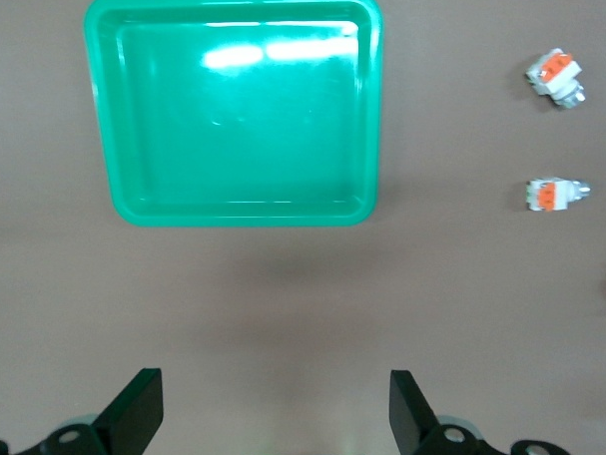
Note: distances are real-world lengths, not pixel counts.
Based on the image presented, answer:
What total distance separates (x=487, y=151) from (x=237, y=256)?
0.35 metres

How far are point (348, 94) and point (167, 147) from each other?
23.7 centimetres

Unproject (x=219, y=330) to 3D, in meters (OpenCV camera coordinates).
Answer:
(-0.123, 0.152, 0.565)

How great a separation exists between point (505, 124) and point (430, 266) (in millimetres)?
202

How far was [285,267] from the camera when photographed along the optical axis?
1.752 ft

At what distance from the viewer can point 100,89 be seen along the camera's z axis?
0.45 meters

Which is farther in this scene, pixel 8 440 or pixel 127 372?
pixel 8 440

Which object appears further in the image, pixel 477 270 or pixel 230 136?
pixel 477 270

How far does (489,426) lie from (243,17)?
68.1cm

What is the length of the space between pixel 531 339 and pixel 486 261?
145mm

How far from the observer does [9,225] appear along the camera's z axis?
52.9cm

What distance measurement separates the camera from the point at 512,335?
1.816 ft

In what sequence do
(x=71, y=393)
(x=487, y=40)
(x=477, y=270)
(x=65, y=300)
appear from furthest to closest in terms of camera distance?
(x=71, y=393), (x=65, y=300), (x=477, y=270), (x=487, y=40)

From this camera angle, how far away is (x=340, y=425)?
60.8cm

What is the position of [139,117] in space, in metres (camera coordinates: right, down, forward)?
(-0.205, -0.138, 0.484)

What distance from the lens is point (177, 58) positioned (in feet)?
1.52

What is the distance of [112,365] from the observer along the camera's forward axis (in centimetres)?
58.9

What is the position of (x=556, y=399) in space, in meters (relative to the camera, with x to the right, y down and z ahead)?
(0.387, 0.263, 0.582)

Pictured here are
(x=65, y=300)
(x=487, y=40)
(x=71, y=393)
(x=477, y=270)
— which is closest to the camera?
(x=487, y=40)

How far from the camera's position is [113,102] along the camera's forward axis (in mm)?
461

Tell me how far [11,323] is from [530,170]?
0.76 m

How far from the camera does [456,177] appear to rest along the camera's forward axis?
0.49m

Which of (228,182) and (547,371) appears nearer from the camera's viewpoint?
(228,182)
